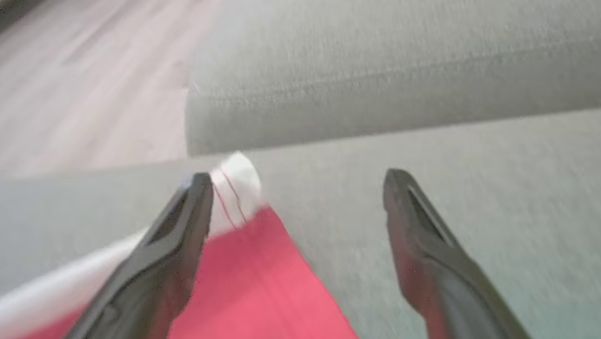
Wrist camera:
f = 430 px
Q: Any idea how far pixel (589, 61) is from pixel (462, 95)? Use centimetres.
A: approx 8.9 centimetres
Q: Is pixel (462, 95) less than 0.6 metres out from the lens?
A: yep
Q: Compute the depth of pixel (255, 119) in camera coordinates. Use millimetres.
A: 382 millimetres from the camera.
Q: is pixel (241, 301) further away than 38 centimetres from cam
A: nope
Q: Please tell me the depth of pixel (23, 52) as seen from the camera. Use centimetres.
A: The depth is 180.6 centimetres.
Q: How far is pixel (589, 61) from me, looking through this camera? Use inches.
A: That's 12.0 inches.
